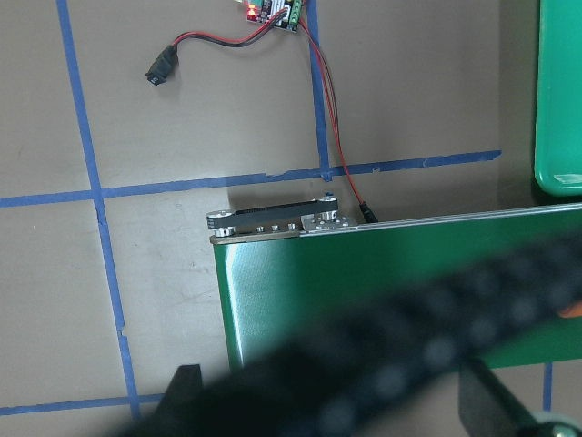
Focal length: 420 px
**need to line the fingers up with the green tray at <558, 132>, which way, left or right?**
Right

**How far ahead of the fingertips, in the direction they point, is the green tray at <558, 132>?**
289mm

